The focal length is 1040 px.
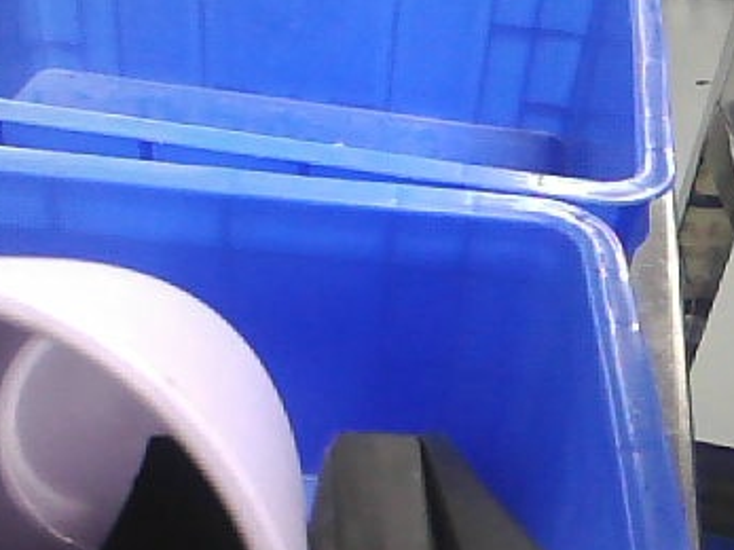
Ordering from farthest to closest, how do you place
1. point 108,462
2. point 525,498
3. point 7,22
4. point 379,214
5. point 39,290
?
point 7,22
point 525,498
point 379,214
point 108,462
point 39,290

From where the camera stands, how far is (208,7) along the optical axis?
692 millimetres

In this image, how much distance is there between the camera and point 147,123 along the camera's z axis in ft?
1.373

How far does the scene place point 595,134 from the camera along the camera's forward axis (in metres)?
0.555

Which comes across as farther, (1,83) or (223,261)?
(1,83)

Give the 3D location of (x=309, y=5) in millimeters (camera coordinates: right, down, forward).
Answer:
(-38, -178, 678)

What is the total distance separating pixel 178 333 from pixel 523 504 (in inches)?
13.48

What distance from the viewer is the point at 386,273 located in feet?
1.304

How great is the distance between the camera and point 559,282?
383 millimetres

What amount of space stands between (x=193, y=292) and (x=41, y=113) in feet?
0.328

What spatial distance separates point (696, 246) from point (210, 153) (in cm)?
47.9

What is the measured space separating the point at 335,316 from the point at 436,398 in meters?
0.058

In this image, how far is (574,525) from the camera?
33.7 centimetres

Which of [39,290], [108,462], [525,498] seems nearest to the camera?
[39,290]

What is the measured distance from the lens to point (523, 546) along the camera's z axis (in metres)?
0.095

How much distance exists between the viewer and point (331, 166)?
403mm

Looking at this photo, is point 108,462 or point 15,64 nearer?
point 108,462

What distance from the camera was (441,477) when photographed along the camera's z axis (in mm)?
106

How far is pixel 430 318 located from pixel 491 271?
32mm

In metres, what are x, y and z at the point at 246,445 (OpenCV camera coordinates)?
(-0.011, 0.016, 0.098)

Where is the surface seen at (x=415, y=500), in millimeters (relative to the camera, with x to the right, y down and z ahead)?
(4, 21, 100)

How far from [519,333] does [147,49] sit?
421 millimetres

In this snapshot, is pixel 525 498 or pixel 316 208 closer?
pixel 316 208
